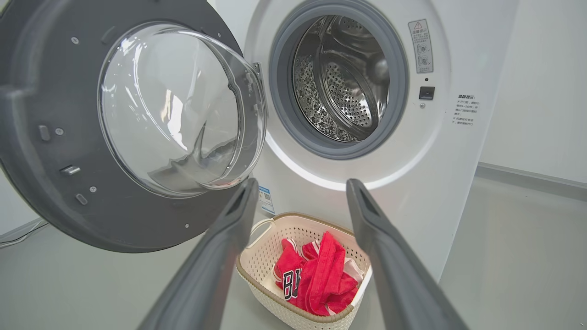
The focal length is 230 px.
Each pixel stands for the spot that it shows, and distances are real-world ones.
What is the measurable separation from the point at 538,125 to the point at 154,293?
1.334m

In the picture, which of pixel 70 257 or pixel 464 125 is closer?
pixel 464 125

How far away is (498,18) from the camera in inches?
10.63

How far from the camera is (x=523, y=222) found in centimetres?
65.1

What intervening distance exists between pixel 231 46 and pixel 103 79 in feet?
0.900

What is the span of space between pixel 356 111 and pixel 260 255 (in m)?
0.638

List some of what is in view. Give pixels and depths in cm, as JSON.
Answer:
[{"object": "drum", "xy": [344, 82], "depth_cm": 83.6}]

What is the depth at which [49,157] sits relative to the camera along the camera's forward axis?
0.705ft

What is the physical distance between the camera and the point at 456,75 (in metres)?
0.319

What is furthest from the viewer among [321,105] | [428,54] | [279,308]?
[321,105]

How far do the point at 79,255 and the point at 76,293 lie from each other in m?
0.201

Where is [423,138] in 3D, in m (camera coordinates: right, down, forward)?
(0.232, -0.081, 0.395)

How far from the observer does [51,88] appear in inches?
8.33

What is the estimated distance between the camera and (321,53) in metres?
0.814

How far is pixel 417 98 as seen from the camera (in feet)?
1.230

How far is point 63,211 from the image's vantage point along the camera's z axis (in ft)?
0.764

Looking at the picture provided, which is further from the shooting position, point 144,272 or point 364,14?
point 144,272

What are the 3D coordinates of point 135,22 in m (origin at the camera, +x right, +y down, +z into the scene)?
(-0.208, -0.211, 0.279)
